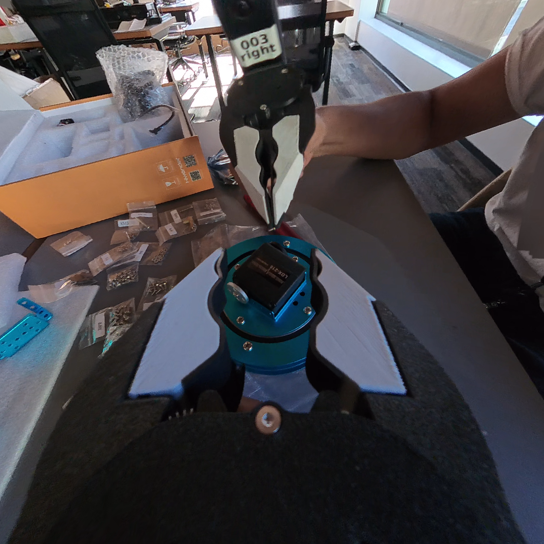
<question>Tell me the distance from the viewpoint to the spot at 28,288. I need it in meters. Reply in plain English.</question>
<answer>The estimated depth of the spot at 28,288 from the camera is 0.297 m.</answer>
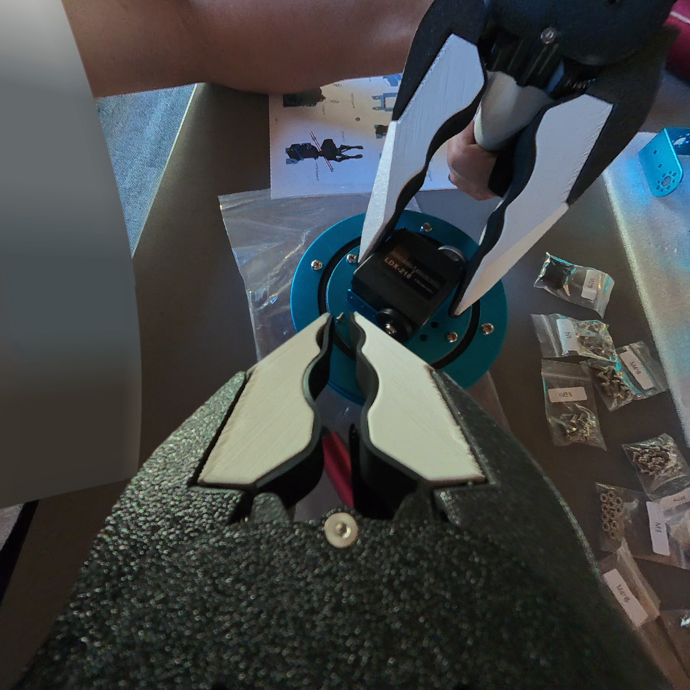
<question>Tell me the distance from the viewpoint to the spot at 271,26. I need it in meters. Reply in plain English.</question>
<answer>The estimated depth of the spot at 271,26 from the camera is 0.240 m.</answer>
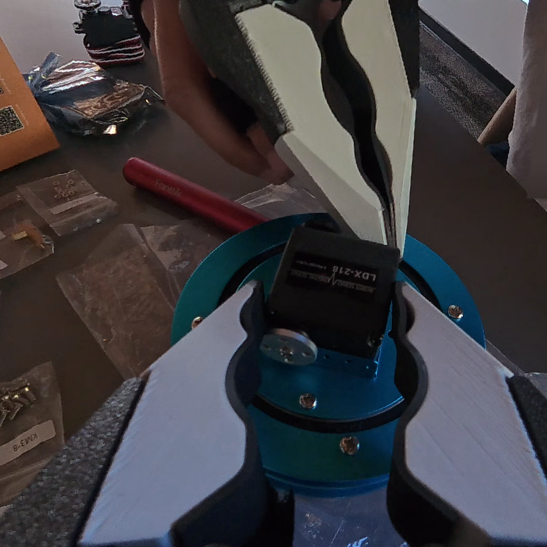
<question>Tell me the distance from the viewpoint to the spot at 373,544. I need it in meters. Reply in plain English.</question>
<answer>The estimated depth of the spot at 373,544 from the camera is 0.170 m.</answer>
